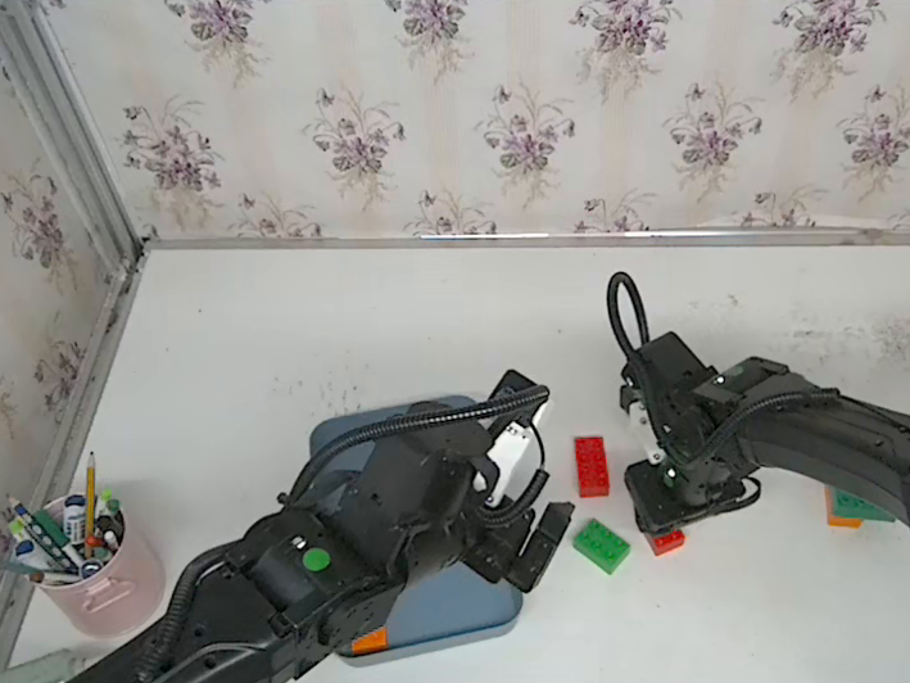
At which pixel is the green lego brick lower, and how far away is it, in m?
(596, 542), 0.944 m
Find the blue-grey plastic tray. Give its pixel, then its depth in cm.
(446, 602), 91.1 cm
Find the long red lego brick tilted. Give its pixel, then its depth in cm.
(592, 461), 100.7 cm
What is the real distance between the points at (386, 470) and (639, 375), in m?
0.303
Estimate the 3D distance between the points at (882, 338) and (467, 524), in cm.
68.9
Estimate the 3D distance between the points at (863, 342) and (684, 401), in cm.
48.4
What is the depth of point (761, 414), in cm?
67.6
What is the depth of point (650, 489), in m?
0.875
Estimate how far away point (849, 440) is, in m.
0.611
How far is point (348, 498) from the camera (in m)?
0.577
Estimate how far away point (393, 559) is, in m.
0.566
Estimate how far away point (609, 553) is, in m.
0.936
